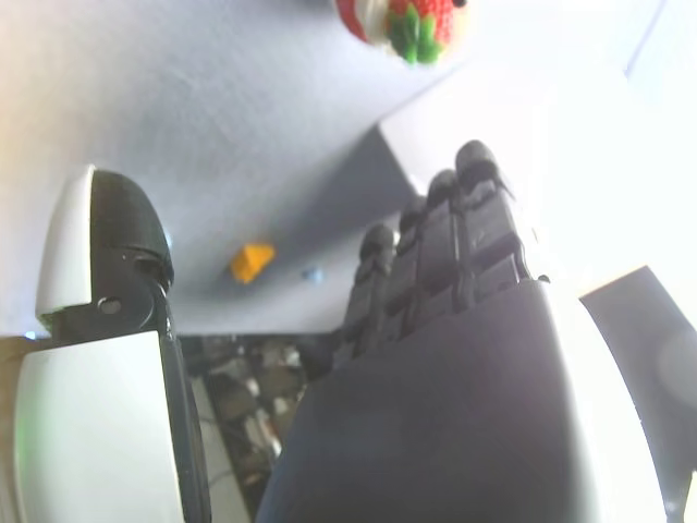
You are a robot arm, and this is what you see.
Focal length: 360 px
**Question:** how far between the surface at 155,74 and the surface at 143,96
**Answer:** 1.3 cm

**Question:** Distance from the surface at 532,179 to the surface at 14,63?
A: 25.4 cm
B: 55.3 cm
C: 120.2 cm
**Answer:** A

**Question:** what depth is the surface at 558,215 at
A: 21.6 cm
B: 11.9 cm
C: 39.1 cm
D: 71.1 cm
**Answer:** A

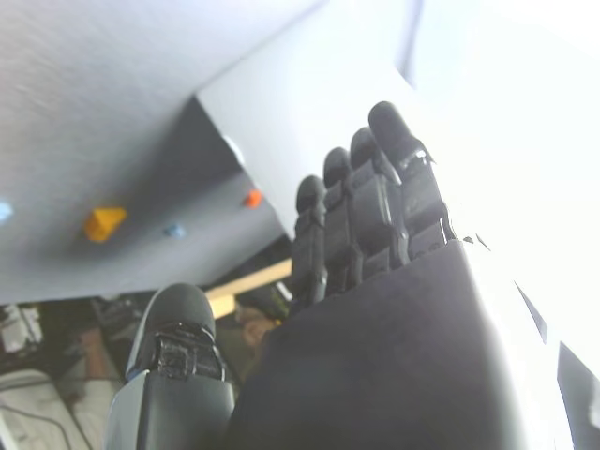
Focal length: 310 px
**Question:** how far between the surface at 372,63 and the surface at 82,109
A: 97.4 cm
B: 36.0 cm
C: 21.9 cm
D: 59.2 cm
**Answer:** C

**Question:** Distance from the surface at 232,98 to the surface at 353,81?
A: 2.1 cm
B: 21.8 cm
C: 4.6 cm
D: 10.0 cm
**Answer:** D

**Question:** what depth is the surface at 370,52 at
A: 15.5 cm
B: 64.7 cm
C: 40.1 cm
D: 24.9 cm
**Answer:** D

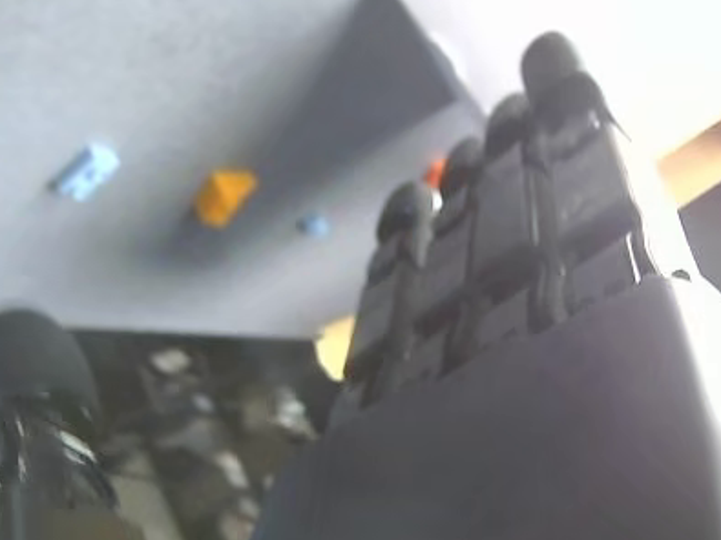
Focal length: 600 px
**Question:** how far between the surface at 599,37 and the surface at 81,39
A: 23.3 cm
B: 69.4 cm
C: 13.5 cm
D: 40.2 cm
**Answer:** A

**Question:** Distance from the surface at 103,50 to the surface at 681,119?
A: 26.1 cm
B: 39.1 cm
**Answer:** A

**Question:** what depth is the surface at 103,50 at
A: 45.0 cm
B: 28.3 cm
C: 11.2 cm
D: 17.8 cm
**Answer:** B

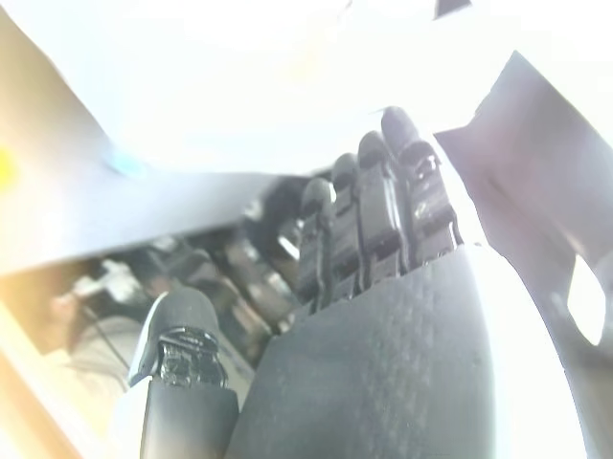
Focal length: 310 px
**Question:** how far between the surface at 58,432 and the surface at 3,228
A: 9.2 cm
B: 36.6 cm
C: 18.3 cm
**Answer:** B

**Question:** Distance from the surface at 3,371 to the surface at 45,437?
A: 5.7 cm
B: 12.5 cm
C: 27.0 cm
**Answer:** B

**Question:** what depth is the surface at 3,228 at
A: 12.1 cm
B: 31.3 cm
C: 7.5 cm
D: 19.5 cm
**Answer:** B

